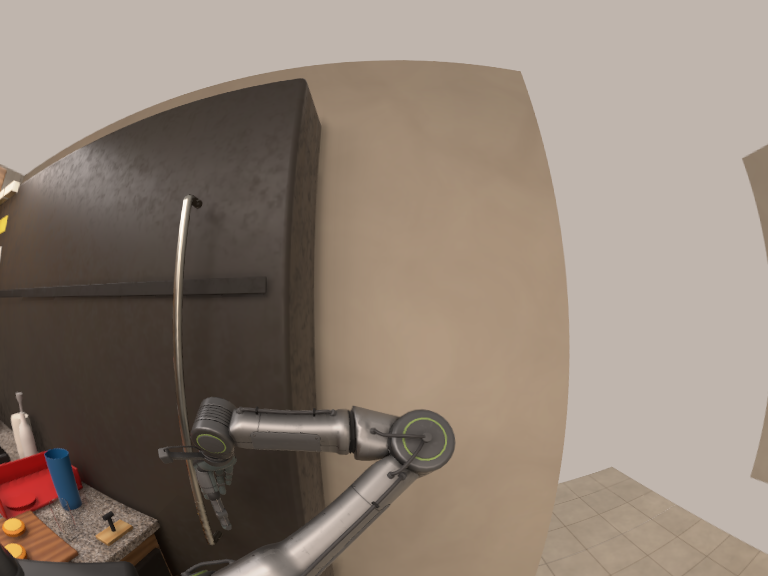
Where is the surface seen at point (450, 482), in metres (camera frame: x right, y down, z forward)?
(0.221, 0.646, 0.860)

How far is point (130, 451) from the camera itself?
0.625 metres

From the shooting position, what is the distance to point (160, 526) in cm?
59.4

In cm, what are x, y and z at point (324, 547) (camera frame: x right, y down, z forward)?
(-7.7, 33.6, 29.2)

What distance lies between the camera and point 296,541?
29.2 cm

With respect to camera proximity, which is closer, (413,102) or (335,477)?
(335,477)

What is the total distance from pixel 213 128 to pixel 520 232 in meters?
1.036

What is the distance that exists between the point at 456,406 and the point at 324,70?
1372mm

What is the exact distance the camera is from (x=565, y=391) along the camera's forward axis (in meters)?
0.888

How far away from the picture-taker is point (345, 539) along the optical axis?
0.308 m

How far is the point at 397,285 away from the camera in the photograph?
0.935m

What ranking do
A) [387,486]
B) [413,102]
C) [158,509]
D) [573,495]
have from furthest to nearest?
[573,495] > [413,102] > [158,509] > [387,486]

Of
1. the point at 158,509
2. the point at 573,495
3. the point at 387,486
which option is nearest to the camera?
the point at 387,486

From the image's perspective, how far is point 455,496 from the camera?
85.3cm

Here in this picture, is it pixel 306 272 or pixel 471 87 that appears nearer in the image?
pixel 306 272

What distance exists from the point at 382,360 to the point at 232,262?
0.514 meters

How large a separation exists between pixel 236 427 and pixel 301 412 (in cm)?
10.4

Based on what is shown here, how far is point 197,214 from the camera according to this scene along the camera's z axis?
701 mm

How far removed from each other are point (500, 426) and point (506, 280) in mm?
479

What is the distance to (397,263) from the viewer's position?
3.094 ft

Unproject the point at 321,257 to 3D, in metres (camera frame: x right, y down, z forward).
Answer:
(-0.197, -0.096, 0.948)

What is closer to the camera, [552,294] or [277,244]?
[277,244]

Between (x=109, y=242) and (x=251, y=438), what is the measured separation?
83.9 cm
